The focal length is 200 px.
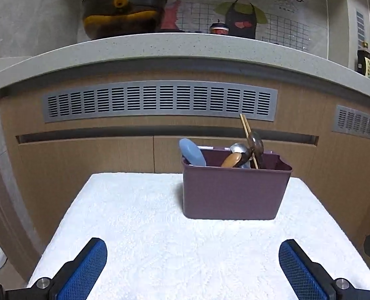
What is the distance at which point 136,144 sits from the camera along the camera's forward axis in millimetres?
487

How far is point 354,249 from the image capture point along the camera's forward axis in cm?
24.2

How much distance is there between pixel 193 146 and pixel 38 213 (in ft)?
2.042

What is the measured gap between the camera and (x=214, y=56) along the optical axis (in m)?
0.392

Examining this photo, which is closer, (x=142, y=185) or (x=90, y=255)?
(x=90, y=255)

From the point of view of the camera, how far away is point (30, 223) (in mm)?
560

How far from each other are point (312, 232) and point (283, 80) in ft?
1.124

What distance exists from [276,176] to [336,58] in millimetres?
1005

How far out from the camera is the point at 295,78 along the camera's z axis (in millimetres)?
424

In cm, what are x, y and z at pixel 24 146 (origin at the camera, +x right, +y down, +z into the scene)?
(-48.5, -3.0, 47.6)

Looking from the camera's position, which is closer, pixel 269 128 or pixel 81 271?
pixel 81 271

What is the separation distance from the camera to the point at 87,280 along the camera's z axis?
0.251ft

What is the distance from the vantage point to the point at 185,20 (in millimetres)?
855

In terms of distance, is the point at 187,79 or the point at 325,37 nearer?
the point at 187,79

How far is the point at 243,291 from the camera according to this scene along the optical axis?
20.4 cm

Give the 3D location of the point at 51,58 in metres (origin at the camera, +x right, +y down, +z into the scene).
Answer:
(-0.314, -0.230, 0.375)

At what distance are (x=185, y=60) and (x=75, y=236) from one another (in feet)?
1.329

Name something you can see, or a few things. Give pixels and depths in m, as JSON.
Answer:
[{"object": "dark pot", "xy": [123, 13], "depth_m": 0.501}]
